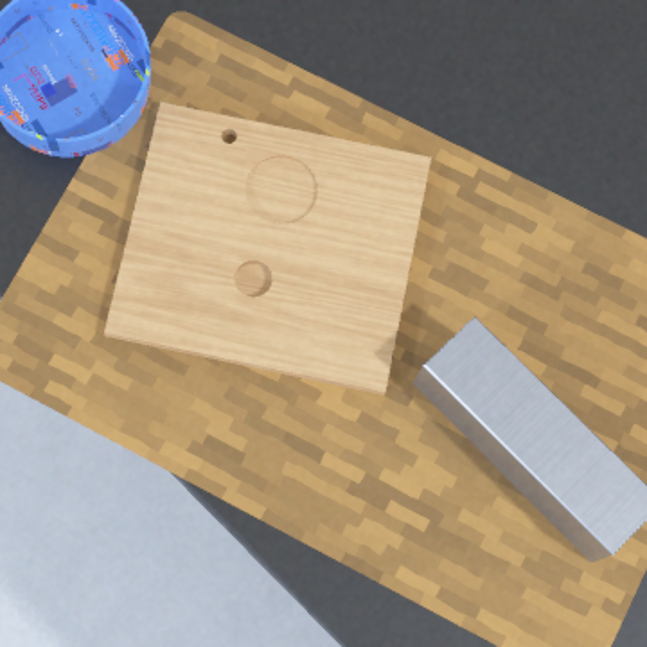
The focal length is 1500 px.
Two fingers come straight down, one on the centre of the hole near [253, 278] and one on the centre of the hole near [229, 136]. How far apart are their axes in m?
0.102
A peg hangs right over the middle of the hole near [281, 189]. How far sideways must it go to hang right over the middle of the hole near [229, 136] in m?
0.052
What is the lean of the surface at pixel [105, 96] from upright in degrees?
90
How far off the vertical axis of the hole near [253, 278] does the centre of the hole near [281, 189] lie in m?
0.065
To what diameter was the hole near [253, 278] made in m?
0.025
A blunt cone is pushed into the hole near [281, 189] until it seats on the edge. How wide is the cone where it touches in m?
0.049
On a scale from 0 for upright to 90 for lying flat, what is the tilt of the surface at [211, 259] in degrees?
90
